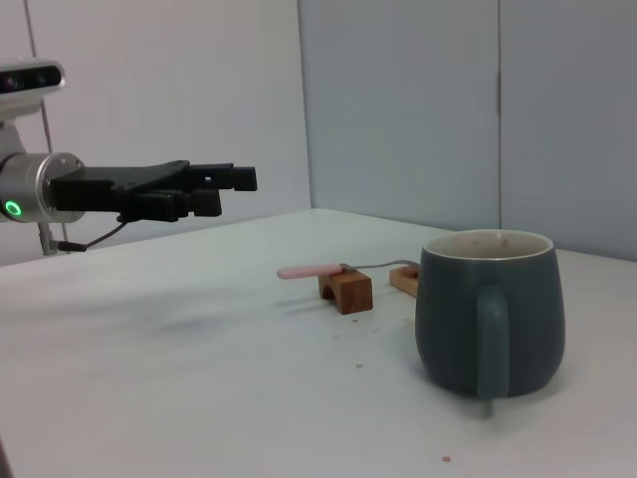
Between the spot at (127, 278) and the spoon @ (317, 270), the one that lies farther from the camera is the spot at (127, 278).
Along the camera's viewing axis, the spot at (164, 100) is 0.898 m out.
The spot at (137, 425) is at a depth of 0.364 m.
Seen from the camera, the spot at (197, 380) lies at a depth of 0.418 m.
